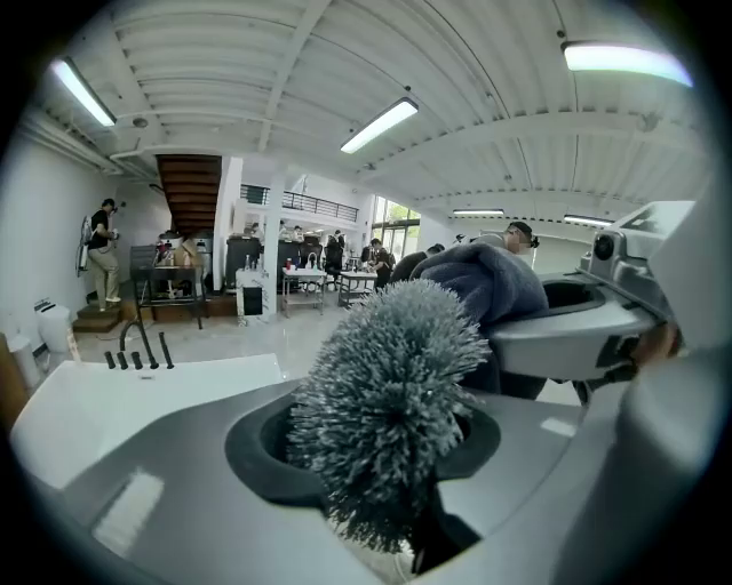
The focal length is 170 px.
Question: Is it the grey bristles near x=387, y=395 or the spot at x=205, y=296 that's farther from the camera?
Answer: The spot at x=205, y=296

Question: Hey, which is nearer the camera, the spot at x=287, y=259 or the spot at x=470, y=229?
Answer: The spot at x=287, y=259

Question: How far off is the spot at x=320, y=299 from whoever took this picture?
Answer: About 3.38 metres

Question: How much distance lies between the grey bristles near x=387, y=395 and the spot at x=320, y=299, point to point?
Answer: About 3.42 metres

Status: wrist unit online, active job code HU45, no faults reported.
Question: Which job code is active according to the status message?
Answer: The active job code is HU45.

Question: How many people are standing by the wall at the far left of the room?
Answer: Just one

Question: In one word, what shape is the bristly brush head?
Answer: Round

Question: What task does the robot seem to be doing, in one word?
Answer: Cleaning

